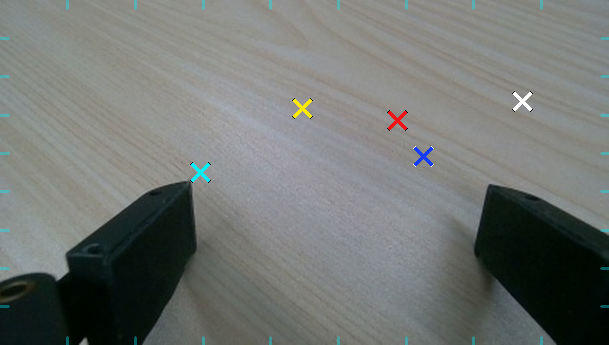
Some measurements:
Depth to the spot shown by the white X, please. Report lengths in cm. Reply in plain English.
The depth is 12.5 cm.
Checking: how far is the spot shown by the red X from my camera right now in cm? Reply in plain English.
Estimated at 12.1 cm.
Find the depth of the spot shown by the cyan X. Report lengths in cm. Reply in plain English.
Looks like 11.1 cm.
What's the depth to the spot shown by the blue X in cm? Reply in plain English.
Its depth is about 11.3 cm.
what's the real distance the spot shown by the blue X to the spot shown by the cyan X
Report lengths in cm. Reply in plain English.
It comes to 8.0 cm.
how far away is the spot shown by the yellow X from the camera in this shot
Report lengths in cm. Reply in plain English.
12.4 cm from the camera.
